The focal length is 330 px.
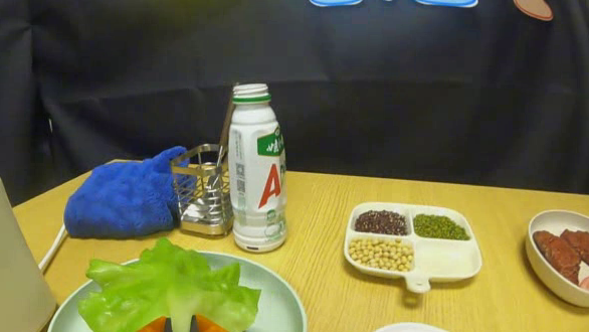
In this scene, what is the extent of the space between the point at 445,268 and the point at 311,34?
0.527 metres

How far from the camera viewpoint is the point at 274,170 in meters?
0.337

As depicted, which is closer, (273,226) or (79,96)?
(273,226)

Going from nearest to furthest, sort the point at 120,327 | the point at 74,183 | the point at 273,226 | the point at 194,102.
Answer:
the point at 120,327, the point at 273,226, the point at 74,183, the point at 194,102

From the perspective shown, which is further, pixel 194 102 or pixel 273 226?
pixel 194 102

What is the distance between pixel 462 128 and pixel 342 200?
0.336 m

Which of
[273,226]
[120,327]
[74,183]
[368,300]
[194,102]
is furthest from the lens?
[194,102]

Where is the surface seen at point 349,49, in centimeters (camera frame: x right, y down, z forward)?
(12.2, -25.6, 60.8)

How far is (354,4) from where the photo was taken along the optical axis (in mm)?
573

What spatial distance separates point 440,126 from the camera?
2.031 ft

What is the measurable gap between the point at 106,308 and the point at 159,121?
2.281 feet

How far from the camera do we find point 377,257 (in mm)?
322

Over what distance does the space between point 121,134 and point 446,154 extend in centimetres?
80.0

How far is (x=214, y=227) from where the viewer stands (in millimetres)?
391

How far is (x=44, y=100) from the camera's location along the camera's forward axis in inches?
31.68

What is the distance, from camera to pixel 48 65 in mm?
758

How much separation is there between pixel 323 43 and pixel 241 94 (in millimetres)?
370

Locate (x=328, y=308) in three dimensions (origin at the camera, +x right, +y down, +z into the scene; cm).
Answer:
(3.8, 14.0, 26.8)

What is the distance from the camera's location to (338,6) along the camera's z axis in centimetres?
58.2

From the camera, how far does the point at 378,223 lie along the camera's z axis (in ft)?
1.309

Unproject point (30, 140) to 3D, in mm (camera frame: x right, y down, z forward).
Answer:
(-819, -115, 795)

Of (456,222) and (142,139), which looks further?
(142,139)

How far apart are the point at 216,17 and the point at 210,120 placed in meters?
0.270
